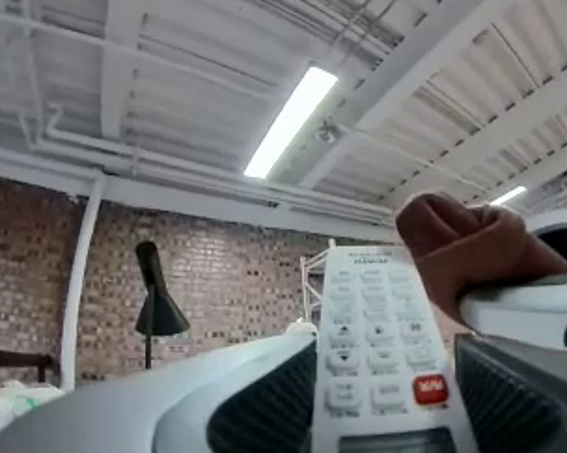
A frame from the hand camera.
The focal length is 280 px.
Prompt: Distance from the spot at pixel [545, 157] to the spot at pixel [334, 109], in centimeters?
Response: 339.2 centimeters

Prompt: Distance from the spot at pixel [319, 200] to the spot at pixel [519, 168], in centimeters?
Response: 316.6 centimeters

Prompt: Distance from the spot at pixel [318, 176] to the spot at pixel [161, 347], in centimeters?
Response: 209.0 centimeters

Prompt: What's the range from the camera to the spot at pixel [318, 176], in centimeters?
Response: Roughly 281.2 centimeters.

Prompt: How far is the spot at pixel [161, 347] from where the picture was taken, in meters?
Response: The depth is 2.367 meters.

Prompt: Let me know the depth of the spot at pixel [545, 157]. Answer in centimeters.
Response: It's roughly 290.2 centimeters from the lens.

